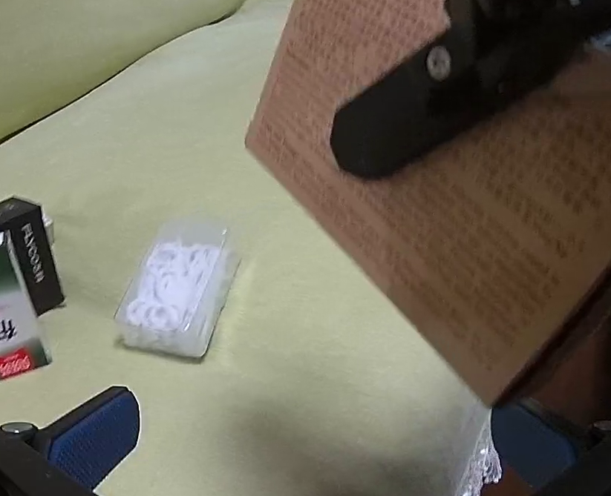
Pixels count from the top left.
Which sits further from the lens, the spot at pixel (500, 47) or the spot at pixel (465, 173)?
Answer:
The farther one is the spot at pixel (465, 173).
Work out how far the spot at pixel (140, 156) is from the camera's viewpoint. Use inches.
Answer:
The depth is 20.2 inches.
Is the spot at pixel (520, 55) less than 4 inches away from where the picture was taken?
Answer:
Yes.
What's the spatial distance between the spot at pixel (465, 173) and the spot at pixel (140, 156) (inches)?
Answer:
Straight line: 17.8 inches.
